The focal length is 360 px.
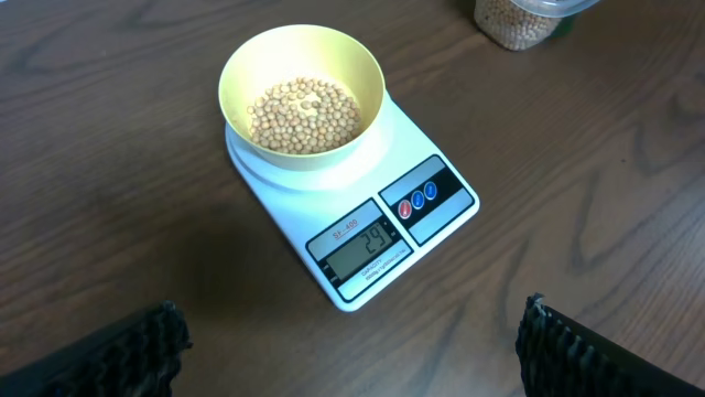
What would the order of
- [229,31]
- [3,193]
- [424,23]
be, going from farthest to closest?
1. [424,23]
2. [229,31]
3. [3,193]

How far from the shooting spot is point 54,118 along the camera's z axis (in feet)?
1.061

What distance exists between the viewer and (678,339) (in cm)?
28.7

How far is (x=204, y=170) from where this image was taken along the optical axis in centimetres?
31.4

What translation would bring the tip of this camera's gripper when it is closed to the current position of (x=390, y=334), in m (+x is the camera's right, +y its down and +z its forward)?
(0.027, 0.068, 0.174)

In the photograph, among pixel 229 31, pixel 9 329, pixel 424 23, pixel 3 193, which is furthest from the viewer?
pixel 424 23

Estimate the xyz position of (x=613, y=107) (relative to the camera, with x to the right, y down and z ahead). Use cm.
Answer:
(28.1, -10.0, 38.7)

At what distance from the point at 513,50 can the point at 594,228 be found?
0.217 meters

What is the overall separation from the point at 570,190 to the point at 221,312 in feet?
1.067

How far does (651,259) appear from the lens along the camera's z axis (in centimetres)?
31.5

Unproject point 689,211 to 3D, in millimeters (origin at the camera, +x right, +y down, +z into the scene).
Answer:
(319, 12, 339)

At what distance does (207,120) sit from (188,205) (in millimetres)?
87

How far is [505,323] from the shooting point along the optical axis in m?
0.281

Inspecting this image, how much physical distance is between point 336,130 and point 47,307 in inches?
9.78

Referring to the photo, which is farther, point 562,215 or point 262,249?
point 562,215

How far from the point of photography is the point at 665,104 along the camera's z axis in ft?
1.299

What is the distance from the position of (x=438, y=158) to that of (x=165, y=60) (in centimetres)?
29.1

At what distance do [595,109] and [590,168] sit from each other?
0.078 metres

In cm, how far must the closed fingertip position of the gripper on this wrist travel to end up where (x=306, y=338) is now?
18.5

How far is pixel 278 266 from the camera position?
0.932ft

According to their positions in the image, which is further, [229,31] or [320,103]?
[229,31]

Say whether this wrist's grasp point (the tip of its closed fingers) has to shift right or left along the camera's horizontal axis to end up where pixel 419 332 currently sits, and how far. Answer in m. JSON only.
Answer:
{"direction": "right", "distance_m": 0.049}

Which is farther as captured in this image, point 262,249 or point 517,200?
point 517,200

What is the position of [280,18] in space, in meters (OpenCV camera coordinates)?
(-0.085, -0.204, 0.401)

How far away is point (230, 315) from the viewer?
266 mm

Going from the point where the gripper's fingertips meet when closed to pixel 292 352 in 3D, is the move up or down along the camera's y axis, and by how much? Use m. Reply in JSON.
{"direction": "down", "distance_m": 0.077}

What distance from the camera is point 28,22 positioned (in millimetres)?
369
